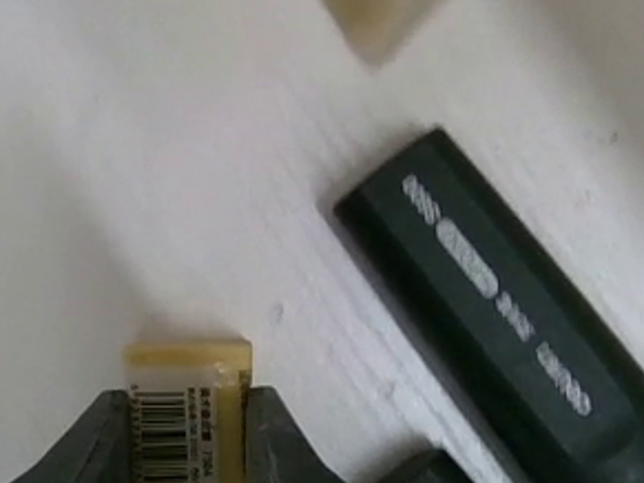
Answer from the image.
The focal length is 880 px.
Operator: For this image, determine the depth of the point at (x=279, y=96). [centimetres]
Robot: Depth: 15.6 cm.
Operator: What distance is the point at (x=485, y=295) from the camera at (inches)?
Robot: I'd estimate 5.8 in.
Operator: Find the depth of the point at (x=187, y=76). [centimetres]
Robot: Roughly 15.4 cm.
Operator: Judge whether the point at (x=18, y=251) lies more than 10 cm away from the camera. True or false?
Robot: true
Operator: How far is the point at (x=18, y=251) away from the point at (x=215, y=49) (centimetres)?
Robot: Best guess: 5.0 cm.
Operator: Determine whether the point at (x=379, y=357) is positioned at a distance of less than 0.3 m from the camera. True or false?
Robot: true
